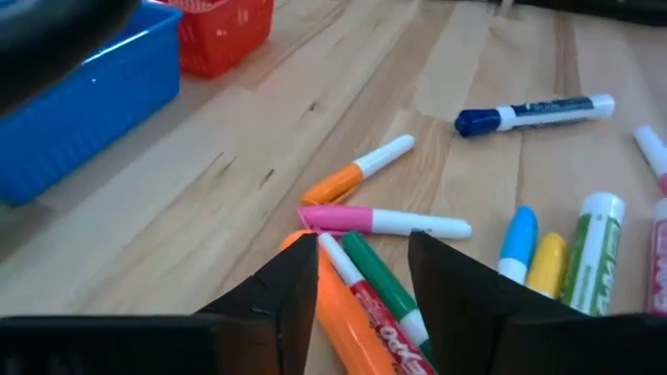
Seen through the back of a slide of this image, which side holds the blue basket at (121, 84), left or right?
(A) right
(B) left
A
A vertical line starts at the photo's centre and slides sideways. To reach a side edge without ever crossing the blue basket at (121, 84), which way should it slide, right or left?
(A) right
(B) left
A
